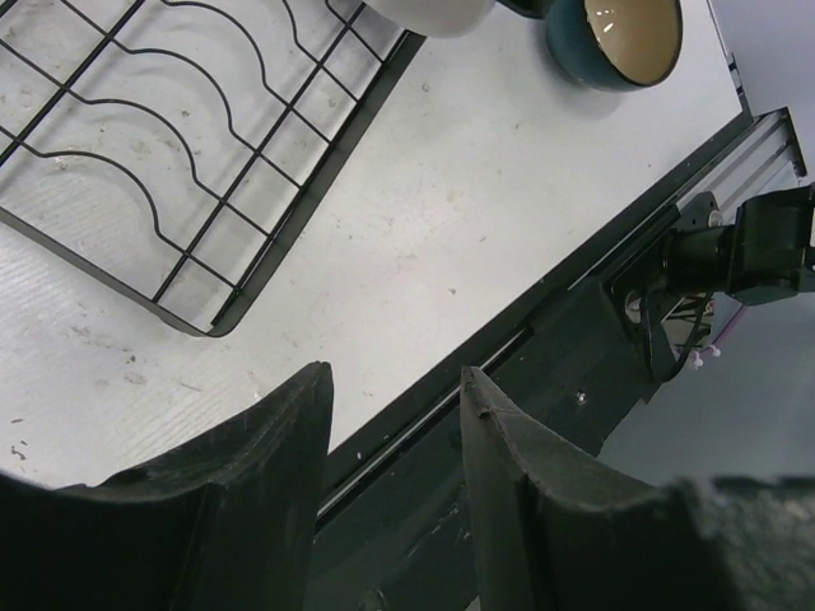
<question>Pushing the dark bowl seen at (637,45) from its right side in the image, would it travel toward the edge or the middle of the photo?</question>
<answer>the middle</answer>
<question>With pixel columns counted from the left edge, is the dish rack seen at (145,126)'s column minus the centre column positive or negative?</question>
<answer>negative</answer>
